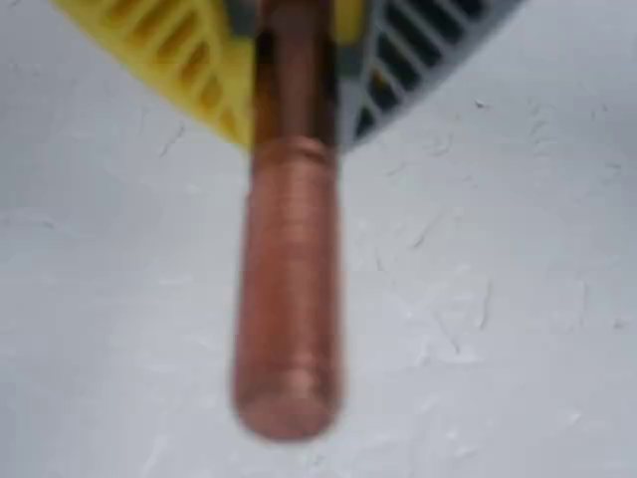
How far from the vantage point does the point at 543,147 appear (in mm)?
195

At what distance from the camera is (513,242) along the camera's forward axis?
0.214 metres

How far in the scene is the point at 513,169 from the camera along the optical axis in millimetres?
198

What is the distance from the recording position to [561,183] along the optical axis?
202mm

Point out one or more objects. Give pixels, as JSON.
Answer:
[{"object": "bolt", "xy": [289, 289]}]
